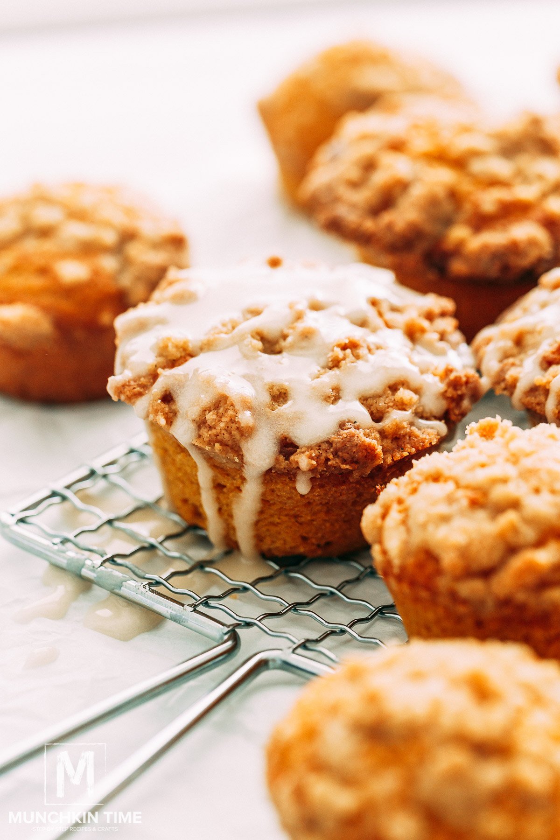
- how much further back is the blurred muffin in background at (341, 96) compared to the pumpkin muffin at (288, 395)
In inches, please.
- Approx. 6.3 inches.
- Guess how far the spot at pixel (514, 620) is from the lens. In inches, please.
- Approx. 9.0 inches.
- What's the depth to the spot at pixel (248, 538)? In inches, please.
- Approx. 11.2 inches.
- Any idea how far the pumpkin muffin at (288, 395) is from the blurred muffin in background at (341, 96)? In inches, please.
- Approx. 7.5 inches.
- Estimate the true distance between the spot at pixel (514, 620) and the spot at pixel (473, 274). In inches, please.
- Approx. 4.9 inches.
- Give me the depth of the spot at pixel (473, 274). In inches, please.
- Approx. 13.1 inches.
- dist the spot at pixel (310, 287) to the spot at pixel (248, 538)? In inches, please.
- Approx. 2.3 inches.
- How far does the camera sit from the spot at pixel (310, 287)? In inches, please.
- Approx. 11.7 inches.
